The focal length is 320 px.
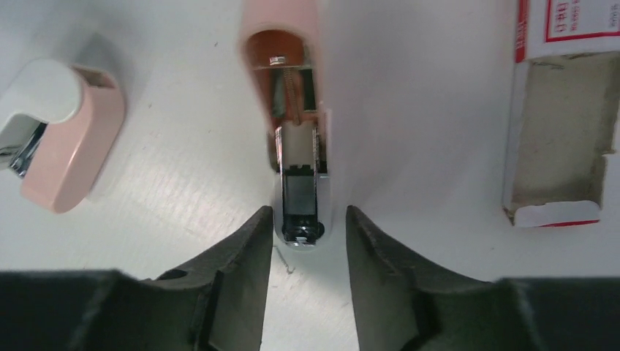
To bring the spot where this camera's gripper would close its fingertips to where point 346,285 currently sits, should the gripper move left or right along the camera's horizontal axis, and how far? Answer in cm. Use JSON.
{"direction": "right", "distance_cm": 1.9}

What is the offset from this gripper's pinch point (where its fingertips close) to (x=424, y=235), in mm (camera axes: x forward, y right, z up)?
(1, 55, -11)

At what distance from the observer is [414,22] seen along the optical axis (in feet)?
0.44

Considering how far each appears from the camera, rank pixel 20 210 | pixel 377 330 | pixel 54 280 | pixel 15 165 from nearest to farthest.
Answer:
pixel 54 280 < pixel 377 330 < pixel 15 165 < pixel 20 210

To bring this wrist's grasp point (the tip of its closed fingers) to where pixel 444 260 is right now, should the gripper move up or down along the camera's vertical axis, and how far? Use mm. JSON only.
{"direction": "down", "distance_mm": 24}

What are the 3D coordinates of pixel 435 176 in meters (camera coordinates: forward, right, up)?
(0.145, 0.057, 0.000)

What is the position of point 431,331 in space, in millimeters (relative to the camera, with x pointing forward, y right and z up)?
(51, 19, -26)

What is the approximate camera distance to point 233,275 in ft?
0.25

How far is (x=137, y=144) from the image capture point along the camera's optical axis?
152mm

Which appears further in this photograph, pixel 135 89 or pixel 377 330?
pixel 135 89

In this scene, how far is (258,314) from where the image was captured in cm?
9.9

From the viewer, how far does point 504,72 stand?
136 mm

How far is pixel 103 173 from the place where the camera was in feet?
0.51

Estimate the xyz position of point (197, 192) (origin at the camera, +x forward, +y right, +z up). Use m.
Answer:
(0.154, -0.057, -0.008)

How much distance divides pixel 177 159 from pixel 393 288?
0.12m

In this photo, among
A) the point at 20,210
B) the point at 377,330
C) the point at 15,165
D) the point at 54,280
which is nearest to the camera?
the point at 54,280

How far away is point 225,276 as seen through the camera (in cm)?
7.2

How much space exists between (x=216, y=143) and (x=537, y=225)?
0.492 ft

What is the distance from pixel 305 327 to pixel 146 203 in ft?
0.34

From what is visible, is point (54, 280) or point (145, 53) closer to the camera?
point (54, 280)

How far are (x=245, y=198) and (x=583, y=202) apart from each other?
15.1cm

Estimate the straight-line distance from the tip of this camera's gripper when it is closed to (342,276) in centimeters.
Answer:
3.7

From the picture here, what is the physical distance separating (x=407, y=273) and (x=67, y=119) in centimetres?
13.9

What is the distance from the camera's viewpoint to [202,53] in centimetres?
14.3

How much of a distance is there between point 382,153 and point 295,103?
5.8 centimetres

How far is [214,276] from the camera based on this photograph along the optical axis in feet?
0.23

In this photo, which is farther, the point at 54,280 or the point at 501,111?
the point at 501,111
